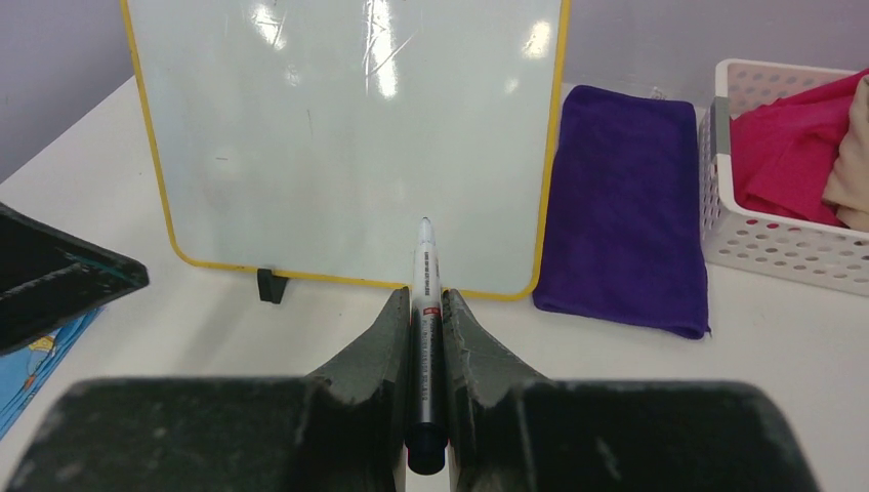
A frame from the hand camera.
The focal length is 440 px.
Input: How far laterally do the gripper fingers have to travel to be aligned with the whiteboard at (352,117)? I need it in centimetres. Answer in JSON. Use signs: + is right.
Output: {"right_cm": -6}
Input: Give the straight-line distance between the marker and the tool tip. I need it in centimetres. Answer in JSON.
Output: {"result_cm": 6}
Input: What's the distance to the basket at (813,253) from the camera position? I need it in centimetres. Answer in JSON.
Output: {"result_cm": 36}
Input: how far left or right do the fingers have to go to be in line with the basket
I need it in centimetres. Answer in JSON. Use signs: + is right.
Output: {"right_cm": 31}
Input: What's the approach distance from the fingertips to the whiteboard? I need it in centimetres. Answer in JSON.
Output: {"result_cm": 21}
